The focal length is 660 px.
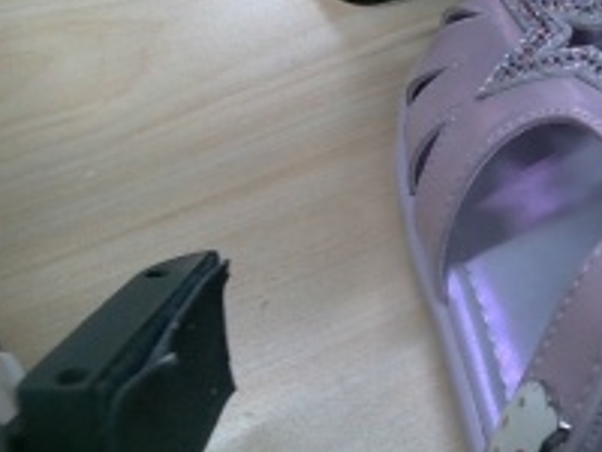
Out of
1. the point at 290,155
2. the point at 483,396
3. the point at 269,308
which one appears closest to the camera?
the point at 483,396

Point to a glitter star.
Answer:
(585, 46)

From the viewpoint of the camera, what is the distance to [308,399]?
0.14m

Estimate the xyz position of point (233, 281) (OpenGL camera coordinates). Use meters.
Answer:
(-0.015, -0.013, -0.153)

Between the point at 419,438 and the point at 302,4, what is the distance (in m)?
0.13

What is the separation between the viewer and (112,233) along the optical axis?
0.525 feet

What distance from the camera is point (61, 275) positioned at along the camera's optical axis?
15.5 cm

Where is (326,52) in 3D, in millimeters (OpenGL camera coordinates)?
(8, 49, -189)

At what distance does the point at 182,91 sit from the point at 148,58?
0.049 ft

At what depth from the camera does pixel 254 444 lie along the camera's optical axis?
0.440 ft

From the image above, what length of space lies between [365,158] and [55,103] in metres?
0.08

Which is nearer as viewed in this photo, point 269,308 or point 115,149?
point 269,308

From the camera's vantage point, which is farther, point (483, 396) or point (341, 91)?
point (341, 91)

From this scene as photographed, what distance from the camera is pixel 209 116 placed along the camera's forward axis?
0.18 metres

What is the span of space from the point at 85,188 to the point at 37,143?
19 millimetres

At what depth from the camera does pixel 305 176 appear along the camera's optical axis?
0.547ft

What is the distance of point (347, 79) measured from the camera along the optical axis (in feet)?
0.60

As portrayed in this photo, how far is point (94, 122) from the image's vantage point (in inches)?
6.95
